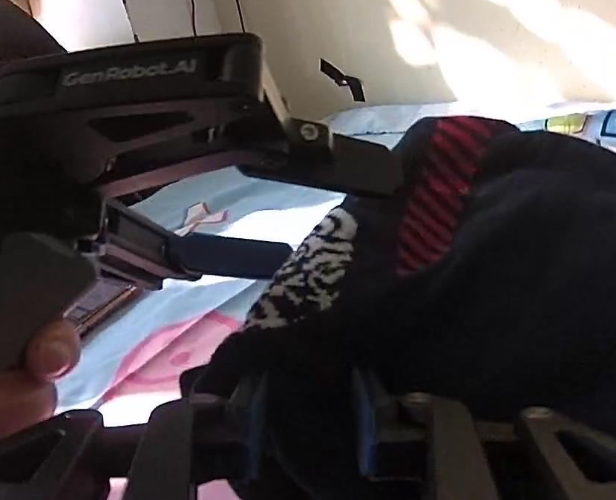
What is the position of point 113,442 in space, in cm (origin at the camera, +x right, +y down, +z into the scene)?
(-3.2, 3.1, 8.2)

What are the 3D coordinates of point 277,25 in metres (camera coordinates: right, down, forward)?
(-0.043, -0.311, 0.723)

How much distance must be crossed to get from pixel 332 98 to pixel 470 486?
699 mm

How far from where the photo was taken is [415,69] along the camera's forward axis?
60.4cm

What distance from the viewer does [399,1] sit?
0.568 metres

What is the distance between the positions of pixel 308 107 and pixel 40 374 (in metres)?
0.671

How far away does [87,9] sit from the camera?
756 mm

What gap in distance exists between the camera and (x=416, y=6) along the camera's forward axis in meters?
0.556

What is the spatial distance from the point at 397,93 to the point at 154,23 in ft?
1.195

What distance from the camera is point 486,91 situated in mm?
554

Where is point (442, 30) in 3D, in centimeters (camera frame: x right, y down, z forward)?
(14.4, -23.7, 55.1)

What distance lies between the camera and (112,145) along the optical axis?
0.128 meters

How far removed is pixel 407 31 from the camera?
1.911 ft

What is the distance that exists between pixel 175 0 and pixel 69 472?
0.798 metres

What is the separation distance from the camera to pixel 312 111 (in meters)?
0.761

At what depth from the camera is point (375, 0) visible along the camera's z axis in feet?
1.934
